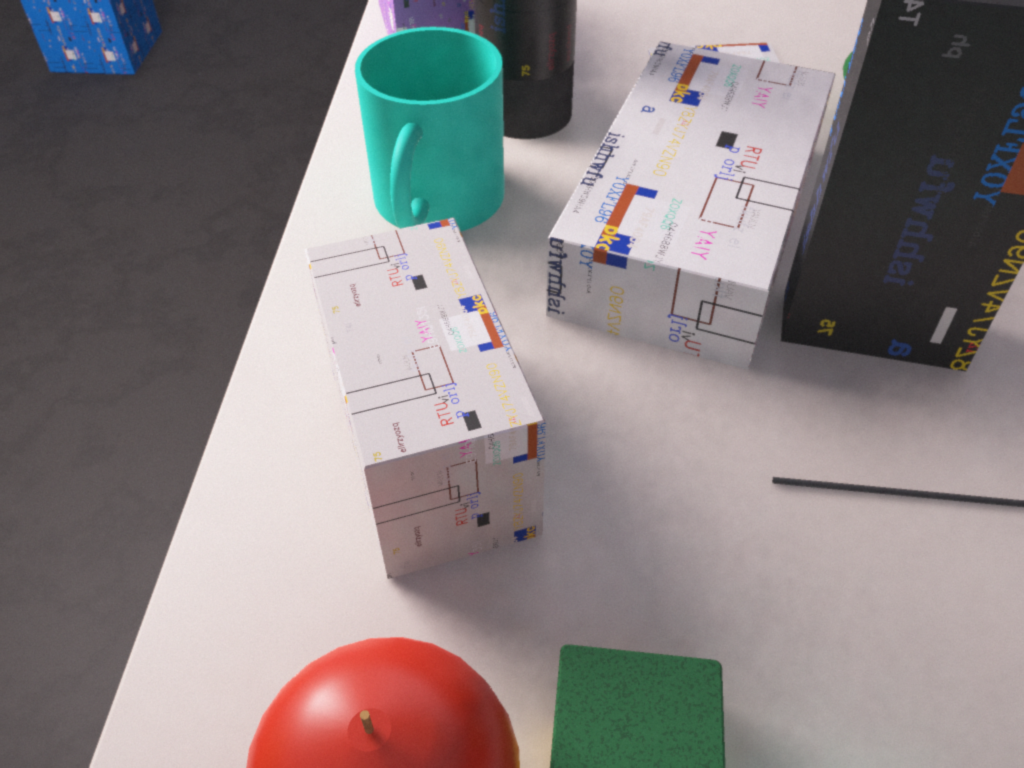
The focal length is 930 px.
Between the box at (689, 203) and the spot at pixel (520, 461), the one lying at greater depth is the box at (689, 203).
Between the spot at pixel (61, 159) and the mug at (433, 129), the one closer to the camera is the mug at (433, 129).
Between the spot at pixel (485, 550) and the spot at pixel (810, 116), the one that comes first in depth is the spot at pixel (485, 550).
The distance between the camera and the spot at pixel (714, 174) comes out to 46.7 centimetres.
For the spot at pixel (453, 237) versus the spot at pixel (376, 385), closer to the camera is the spot at pixel (376, 385).
